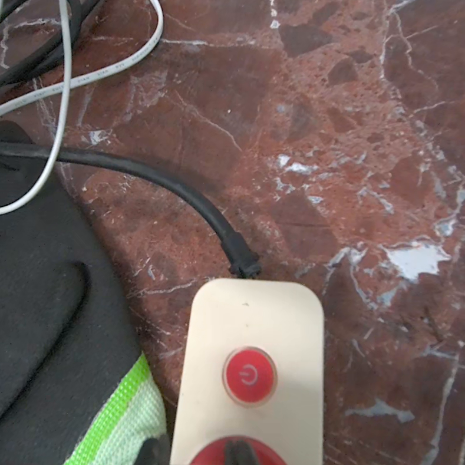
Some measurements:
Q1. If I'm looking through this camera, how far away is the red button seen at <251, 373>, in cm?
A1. 12.9

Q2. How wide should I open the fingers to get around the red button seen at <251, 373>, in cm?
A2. 1.7

